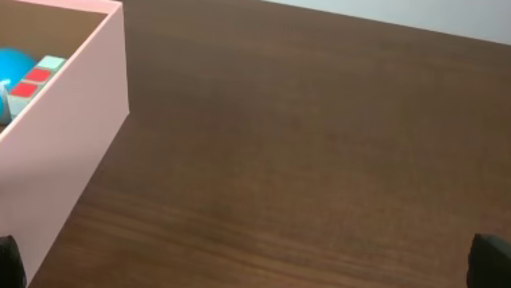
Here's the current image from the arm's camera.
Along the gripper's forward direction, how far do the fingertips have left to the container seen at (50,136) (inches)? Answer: 5.7
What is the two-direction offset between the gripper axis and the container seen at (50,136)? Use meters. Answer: left 0.106 / down 0.050
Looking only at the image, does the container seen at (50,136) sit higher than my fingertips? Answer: yes
